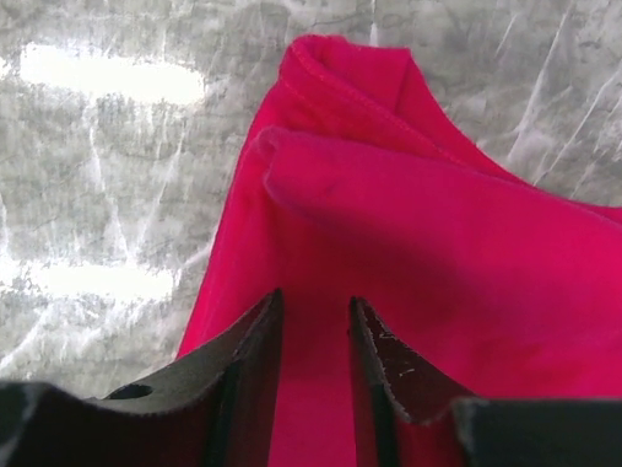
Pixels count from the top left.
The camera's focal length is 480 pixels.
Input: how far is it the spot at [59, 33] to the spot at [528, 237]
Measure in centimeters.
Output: 15.8
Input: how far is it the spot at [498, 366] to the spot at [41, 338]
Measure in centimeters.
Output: 16.5
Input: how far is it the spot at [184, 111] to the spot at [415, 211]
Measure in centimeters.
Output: 8.1
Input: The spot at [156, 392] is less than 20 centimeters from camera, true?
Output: yes
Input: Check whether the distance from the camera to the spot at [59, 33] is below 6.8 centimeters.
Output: no
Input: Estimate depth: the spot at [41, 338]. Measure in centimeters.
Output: 17.3
